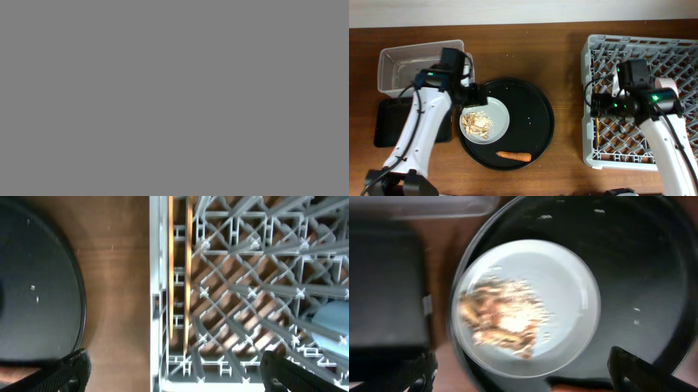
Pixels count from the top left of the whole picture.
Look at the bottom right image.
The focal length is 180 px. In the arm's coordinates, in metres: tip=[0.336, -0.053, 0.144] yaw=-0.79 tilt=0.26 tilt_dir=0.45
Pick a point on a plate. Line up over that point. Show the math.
Plate: pixel (568, 299)
Spot straight below the gripper: (514, 297)
Error right in the picture ≈ 0.076 m
Error up in the picture ≈ -0.006 m
Picture right, in the arm's axes = (cos(yaw), sin(yaw)) = (cos(-0.79), sin(-0.79)) = (0.704, -0.710)
Picture up, in the arm's axes = (-sin(yaw), cos(yaw)) = (0.710, 0.704)
Move = error right · picture right + error up · picture up = 0.076 · (0.704, -0.710) + (-0.006) · (0.710, 0.704) = (0.049, -0.058) m
New position = tip + move = (0.336, -0.053) + (0.049, -0.058) = (0.385, -0.111) m
Distance to move = √(0.049² + (-0.058)²) = 0.076 m
Lined up before the move (within 0.02 m)? 0.076 ≥ 0.02, so no
